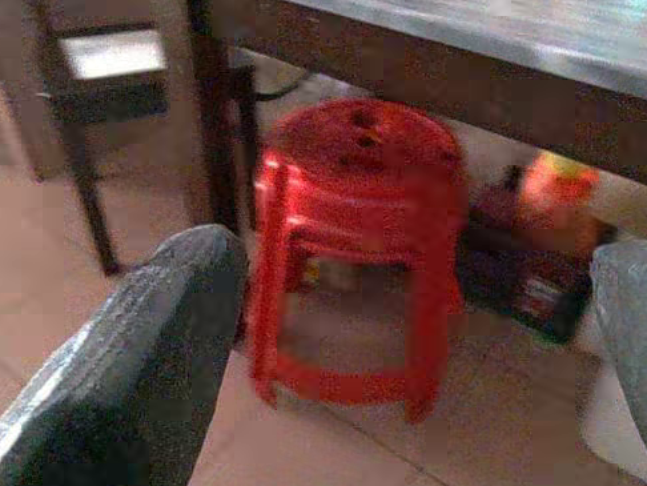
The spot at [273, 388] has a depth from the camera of 96.6 centimetres.
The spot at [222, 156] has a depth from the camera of 80.6 centimetres.
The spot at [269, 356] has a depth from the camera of 88.0 centimetres.
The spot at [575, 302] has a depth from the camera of 101.3 centimetres.
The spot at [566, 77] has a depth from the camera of 38.0 centimetres.
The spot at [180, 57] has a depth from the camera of 67.9 centimetres.
